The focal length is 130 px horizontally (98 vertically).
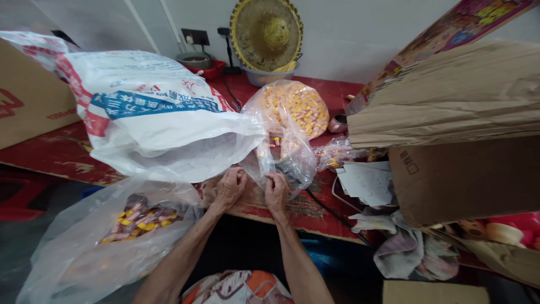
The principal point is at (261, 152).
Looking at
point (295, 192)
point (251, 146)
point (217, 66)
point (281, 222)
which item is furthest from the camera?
point (217, 66)

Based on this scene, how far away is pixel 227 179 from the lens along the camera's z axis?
1.178 feet

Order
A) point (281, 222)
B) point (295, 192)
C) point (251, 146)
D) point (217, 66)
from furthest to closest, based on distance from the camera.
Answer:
1. point (217, 66)
2. point (251, 146)
3. point (295, 192)
4. point (281, 222)

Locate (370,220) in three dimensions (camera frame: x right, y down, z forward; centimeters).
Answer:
(27.4, 22.5, 32.9)

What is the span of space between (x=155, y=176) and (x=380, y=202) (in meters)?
0.611

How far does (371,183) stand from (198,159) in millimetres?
566

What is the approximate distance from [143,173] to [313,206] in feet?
1.590

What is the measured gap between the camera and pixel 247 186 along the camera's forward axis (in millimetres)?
426

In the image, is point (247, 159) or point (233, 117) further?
point (247, 159)

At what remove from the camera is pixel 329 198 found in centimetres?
40.9

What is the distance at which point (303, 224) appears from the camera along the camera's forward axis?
36.6 centimetres

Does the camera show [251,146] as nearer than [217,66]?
Yes

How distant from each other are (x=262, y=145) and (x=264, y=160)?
3.03 inches

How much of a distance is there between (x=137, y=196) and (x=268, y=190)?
43.3 centimetres

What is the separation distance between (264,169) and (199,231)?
265 mm

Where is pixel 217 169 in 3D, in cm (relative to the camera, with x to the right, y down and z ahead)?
(-14.8, 7.6, 44.8)

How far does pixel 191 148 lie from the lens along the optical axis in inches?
19.94

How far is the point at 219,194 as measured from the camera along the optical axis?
363 mm

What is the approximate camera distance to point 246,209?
38.0cm

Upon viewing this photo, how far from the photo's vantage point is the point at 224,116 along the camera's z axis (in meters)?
0.414

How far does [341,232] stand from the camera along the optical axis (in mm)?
359

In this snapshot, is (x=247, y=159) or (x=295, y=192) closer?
(x=295, y=192)

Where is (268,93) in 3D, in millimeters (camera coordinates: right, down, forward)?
(39, -380, 630)
